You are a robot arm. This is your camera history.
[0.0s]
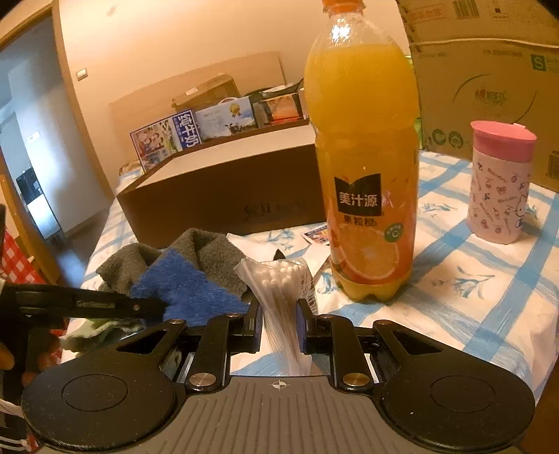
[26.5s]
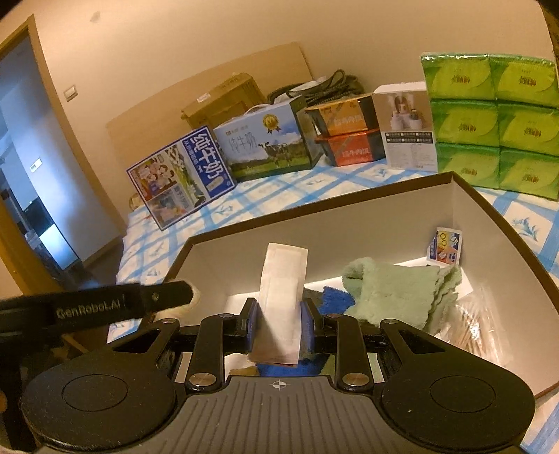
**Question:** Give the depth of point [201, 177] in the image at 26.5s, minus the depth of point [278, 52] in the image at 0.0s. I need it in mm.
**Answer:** -933 millimetres

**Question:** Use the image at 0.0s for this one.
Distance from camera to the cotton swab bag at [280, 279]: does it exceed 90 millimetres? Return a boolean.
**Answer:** true

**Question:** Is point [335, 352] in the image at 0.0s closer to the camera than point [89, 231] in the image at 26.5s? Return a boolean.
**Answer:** true

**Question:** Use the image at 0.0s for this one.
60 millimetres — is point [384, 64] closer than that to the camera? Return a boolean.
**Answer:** false

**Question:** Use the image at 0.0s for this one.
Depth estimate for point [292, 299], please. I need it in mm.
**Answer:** 146 millimetres

